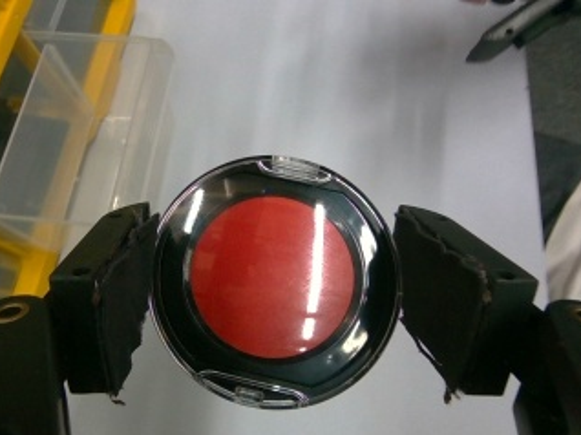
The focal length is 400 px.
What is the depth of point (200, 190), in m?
0.10
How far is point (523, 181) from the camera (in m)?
0.29
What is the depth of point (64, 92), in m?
0.26
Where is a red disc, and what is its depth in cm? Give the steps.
Location: (271, 265)
Opposite edges: (190, 276), (353, 276)
Size in pixels = 353 - 190 = 163 px
Actual size ≈ 3.7 cm
Depth = focal length × actual size / size in pixels = 400 × 3.7 / 163 = 9.1 cm
